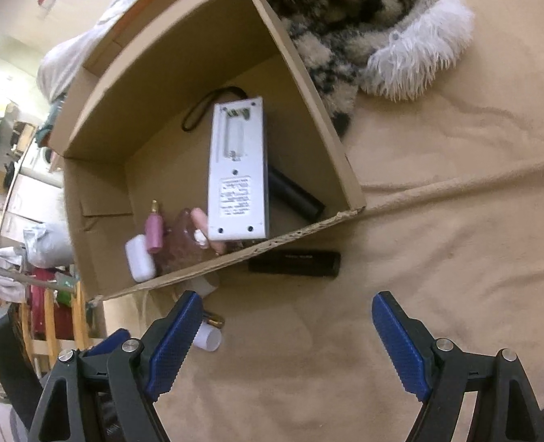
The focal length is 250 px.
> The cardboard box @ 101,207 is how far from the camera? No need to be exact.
0.26 meters
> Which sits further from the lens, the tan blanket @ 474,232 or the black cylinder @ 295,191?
The black cylinder
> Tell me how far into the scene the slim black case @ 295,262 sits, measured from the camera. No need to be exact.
0.19 meters
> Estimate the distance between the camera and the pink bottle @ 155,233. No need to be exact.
0.26 meters
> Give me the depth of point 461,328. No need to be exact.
0.12 meters
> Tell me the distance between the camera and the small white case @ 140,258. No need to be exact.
0.26 meters
